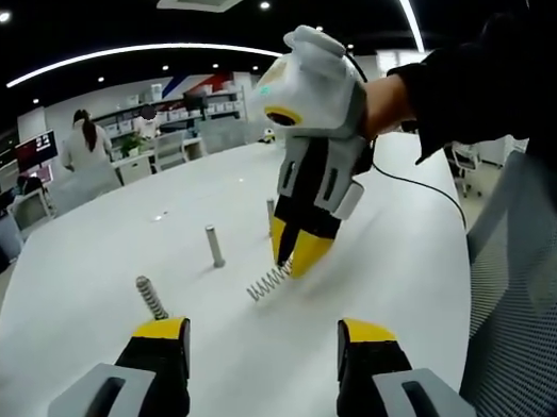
range to the point at (325, 353) (feet): 0.5
closer: the point at (165, 66) or the point at (217, 136): point at (217, 136)
the point at (123, 152) camera range (feet): 9.4
the point at (422, 276) to the point at (150, 131) straight line (feet): 15.2
the point at (422, 276) depth (from camera) (feet): 0.7
true distance the point at (123, 152) to the point at (217, 136) (feet): 6.4
the point at (329, 265) camera range (feet): 0.9
